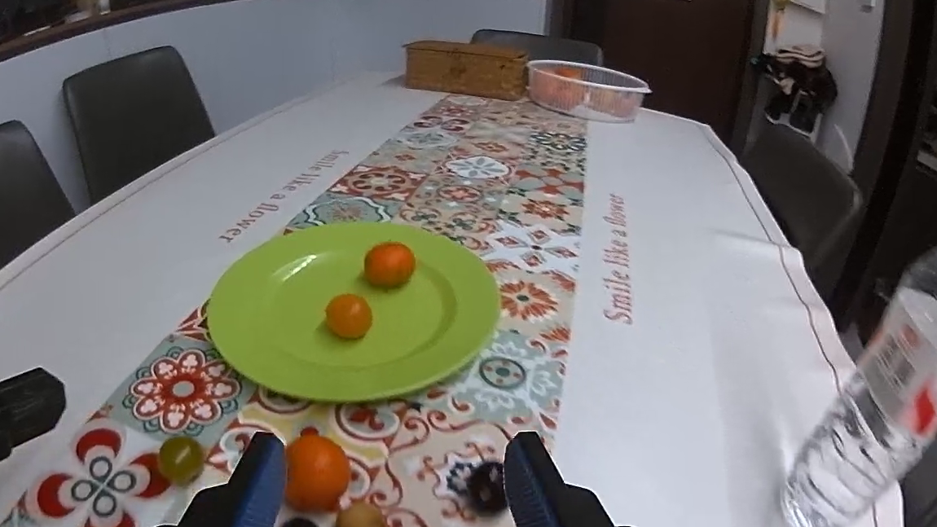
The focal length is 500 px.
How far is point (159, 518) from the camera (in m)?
0.24
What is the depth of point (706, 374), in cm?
33.1
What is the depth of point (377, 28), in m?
1.85
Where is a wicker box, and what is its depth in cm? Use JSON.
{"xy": [485, 71], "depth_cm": 94.9}
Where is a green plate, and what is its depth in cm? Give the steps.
Pixel: (267, 306)
Edges: (208, 312), (499, 312)
Size in the image = 499 - 208 = 291 px
Actual size ~ 21.5 cm
Distance from the camera = focal length * actual size / size in the image = 500 * 21.5 / 291 = 36.9 cm
